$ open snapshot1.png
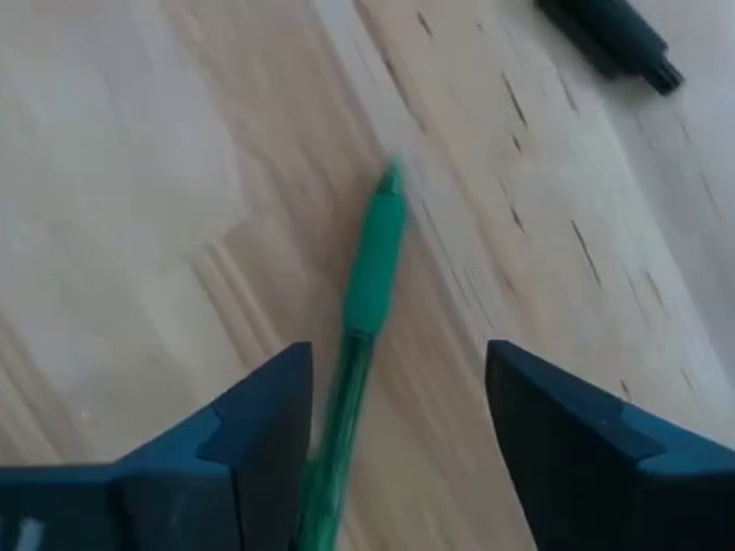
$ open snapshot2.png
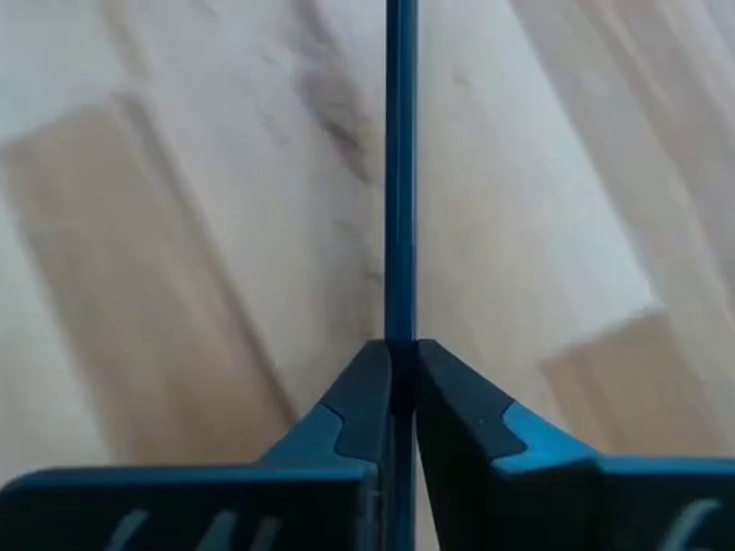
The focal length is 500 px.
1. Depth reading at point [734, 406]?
~0.114 m
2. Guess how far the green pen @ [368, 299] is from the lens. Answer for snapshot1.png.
~0.130 m
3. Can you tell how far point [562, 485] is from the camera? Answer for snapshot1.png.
~0.075 m
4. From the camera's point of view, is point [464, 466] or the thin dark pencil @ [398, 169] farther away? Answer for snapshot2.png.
the thin dark pencil @ [398, 169]
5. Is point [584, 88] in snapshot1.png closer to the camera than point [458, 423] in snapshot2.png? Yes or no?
no
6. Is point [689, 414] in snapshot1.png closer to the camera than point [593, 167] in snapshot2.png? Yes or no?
no
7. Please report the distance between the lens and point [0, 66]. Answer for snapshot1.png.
~0.126 m
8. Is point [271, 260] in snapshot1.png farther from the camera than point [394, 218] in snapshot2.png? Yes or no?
yes
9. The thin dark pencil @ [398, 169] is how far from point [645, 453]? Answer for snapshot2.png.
~0.086 m
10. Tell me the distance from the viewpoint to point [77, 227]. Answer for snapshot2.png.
~0.118 m
